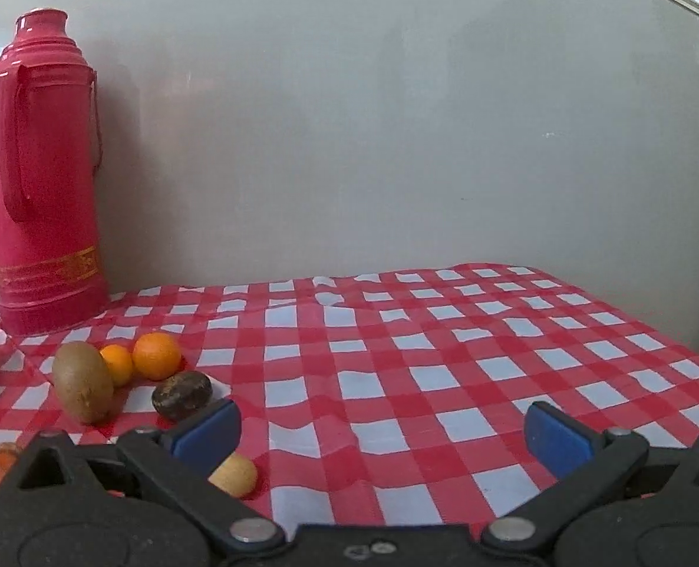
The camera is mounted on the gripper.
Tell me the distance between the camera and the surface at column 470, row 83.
roughly 54.8 centimeters
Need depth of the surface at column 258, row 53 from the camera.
roughly 49.8 centimeters
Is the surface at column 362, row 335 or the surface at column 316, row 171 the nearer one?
the surface at column 362, row 335
